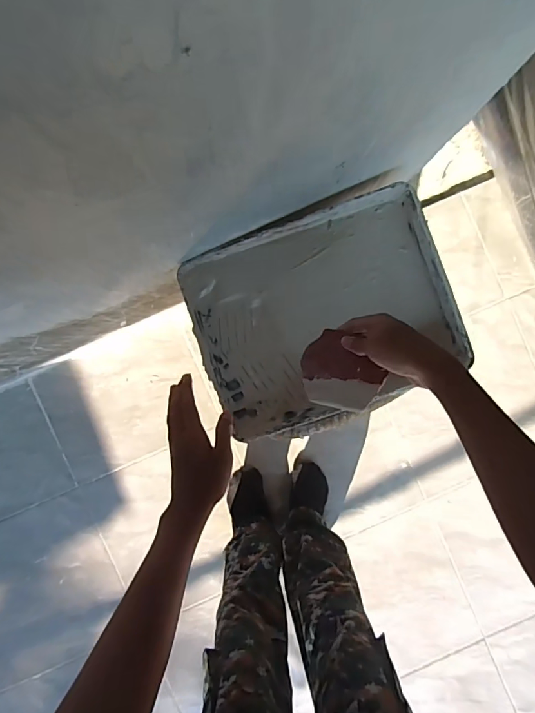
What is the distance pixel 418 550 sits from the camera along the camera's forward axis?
1.146 m

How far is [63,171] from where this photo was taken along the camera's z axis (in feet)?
0.931

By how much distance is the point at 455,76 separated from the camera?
1.290 feet

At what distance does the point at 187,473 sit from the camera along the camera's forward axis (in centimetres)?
49.6

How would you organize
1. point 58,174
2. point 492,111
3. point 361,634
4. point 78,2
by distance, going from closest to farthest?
point 78,2
point 58,174
point 361,634
point 492,111

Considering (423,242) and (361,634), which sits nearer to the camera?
(423,242)

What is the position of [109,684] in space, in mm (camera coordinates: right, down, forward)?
(-131, 272, 366)

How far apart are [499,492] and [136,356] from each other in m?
0.900

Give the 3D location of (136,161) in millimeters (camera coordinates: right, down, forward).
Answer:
(-92, -137, 310)

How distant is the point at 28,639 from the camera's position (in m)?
1.108

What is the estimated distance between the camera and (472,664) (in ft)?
3.527

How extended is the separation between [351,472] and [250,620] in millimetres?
465

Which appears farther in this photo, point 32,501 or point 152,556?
point 32,501

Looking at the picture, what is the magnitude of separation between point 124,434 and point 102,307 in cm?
50.0

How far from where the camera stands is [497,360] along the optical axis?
1.119 metres

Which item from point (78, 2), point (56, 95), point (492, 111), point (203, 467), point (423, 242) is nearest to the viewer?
point (78, 2)

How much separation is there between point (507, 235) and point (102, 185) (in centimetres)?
109.0

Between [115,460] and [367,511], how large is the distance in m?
0.656

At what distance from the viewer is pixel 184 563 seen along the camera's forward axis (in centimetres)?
45.0

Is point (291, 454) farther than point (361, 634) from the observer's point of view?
Yes

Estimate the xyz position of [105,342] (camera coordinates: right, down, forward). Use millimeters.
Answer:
(-396, -34, 1077)

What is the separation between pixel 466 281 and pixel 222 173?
35.81 inches

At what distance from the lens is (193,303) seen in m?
0.655
